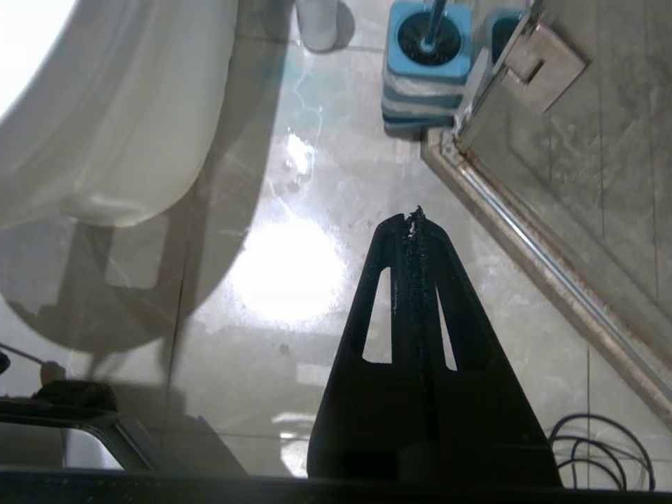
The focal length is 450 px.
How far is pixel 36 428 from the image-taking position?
0.394 meters

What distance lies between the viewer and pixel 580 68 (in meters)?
0.362

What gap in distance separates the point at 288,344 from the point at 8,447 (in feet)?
1.075

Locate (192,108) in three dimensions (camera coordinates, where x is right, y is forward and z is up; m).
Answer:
(-0.195, 0.620, 0.196)

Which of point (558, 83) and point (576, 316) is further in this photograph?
point (576, 316)

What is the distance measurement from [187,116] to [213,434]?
431 mm

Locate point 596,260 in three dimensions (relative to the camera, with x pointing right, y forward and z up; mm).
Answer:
(345, 579, -10)

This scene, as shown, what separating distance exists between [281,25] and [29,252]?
1.673 ft

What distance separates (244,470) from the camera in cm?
61.3

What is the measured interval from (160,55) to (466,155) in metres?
0.396

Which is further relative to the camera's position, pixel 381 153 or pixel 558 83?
pixel 381 153

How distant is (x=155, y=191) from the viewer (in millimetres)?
618

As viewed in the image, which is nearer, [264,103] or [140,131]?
[140,131]

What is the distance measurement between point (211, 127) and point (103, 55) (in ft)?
1.180

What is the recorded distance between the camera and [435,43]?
0.536 m

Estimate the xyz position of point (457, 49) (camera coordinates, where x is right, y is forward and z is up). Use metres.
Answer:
(0.145, 0.532, 0.244)

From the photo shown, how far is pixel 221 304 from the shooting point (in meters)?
0.655

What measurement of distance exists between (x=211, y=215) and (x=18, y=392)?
0.357 meters

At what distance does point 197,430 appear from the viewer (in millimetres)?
628

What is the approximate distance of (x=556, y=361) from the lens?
0.621 meters

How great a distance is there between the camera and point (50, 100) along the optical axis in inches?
11.73
